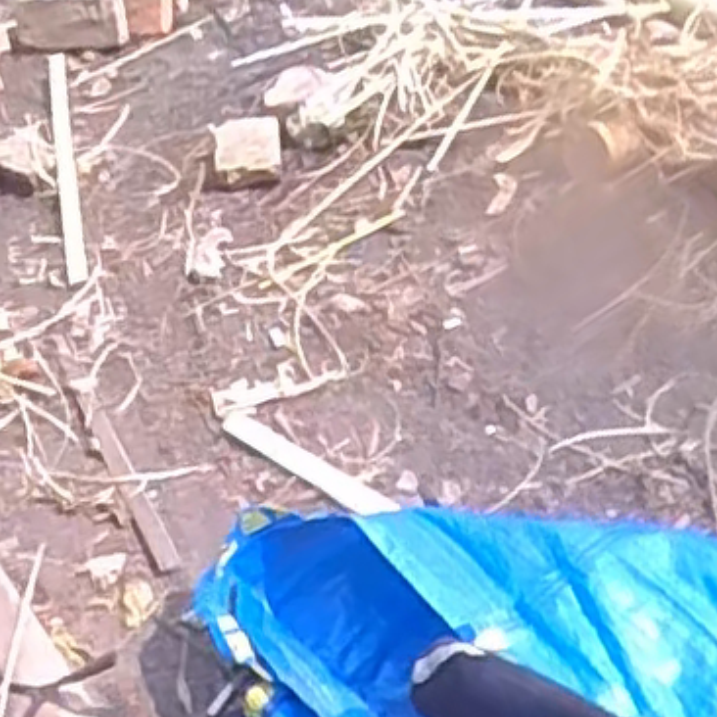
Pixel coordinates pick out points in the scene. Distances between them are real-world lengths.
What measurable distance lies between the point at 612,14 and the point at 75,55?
71.6 cm

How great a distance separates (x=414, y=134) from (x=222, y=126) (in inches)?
9.20

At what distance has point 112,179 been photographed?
1.393 metres

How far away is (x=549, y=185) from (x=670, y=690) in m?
0.693

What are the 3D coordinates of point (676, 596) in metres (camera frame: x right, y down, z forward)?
(0.209, 0.156, 0.802)

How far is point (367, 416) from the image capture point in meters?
1.110

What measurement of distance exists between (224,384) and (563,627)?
469 mm

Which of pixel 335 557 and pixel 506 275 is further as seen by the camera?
pixel 506 275

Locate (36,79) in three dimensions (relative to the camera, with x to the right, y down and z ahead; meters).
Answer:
(-0.436, -0.378, 1.557)

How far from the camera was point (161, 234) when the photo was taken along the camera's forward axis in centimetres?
131.6

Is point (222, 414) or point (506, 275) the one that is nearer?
point (222, 414)

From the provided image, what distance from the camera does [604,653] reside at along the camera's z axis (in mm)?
784

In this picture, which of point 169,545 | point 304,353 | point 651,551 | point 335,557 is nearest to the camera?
point 651,551

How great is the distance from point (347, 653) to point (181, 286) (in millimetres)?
483

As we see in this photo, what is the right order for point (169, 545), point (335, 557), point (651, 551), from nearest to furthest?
point (651, 551)
point (335, 557)
point (169, 545)

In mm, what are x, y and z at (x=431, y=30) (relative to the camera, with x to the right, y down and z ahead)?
(90, -405, 1449)

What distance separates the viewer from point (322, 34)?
5.108 ft

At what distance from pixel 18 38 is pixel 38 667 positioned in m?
0.991

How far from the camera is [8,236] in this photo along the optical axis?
1348 mm

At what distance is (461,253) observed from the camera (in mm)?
1284

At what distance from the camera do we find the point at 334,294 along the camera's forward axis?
123.0cm

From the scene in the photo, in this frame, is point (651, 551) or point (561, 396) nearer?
point (651, 551)

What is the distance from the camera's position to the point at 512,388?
3.687ft
